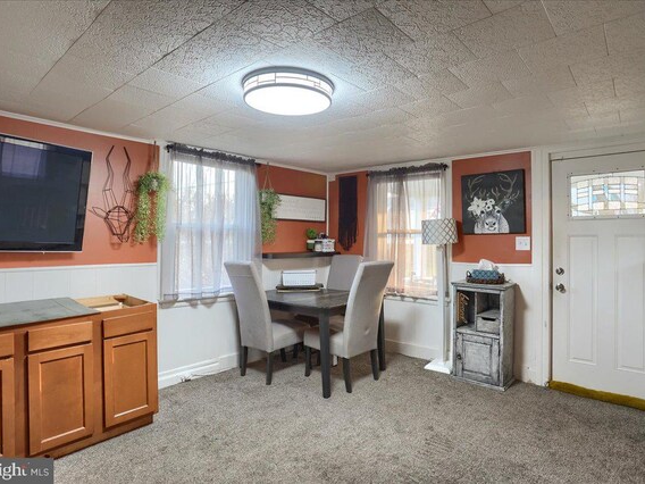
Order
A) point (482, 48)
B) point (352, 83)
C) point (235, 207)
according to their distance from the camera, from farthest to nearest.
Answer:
point (235, 207)
point (352, 83)
point (482, 48)

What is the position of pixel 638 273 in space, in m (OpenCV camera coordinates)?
(2.51, 0.25, 2.92)

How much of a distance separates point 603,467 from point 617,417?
82 cm

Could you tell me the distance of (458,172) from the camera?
3865mm

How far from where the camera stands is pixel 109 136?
10.2ft

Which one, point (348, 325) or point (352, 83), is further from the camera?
point (348, 325)

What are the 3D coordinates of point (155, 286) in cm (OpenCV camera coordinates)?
(-144, 39, 334)

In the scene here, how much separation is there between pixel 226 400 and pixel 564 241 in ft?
10.4

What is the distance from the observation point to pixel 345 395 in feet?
10.2

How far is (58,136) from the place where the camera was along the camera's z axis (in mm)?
2842

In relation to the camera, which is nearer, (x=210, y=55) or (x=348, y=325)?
(x=210, y=55)

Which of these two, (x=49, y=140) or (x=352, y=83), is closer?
(x=352, y=83)

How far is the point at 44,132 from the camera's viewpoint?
2780 mm

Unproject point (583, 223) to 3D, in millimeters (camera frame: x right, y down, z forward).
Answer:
(2240, -160, 3173)

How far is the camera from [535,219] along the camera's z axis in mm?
3362

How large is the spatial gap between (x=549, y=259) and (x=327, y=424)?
93.6 inches

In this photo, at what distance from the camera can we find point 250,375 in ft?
11.9

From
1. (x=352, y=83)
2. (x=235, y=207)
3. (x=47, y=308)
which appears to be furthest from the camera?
(x=235, y=207)

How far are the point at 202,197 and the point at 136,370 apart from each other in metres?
1.62

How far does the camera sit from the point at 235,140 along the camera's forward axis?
3.29 meters

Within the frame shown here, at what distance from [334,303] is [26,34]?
99.9 inches

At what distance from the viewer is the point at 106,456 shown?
2297 mm

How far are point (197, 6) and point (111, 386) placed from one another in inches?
89.3
